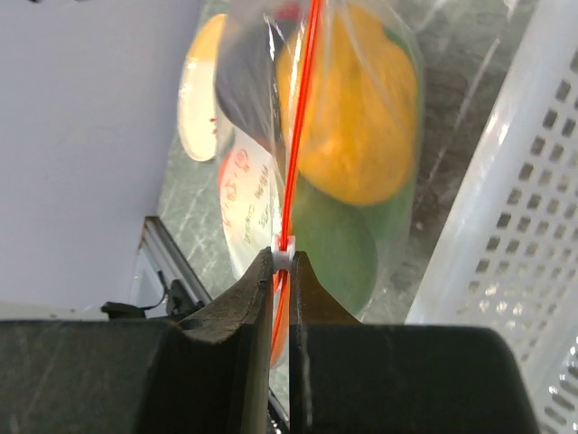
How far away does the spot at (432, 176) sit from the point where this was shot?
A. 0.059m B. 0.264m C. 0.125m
B. 0.264m
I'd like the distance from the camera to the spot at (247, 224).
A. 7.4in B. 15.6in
A. 7.4in
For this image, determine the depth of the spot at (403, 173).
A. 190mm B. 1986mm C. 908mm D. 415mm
A. 190mm
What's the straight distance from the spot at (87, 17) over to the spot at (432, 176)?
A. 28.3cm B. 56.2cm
B. 56.2cm
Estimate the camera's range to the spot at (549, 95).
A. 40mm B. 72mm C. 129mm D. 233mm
C. 129mm
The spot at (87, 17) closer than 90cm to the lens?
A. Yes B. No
A. Yes
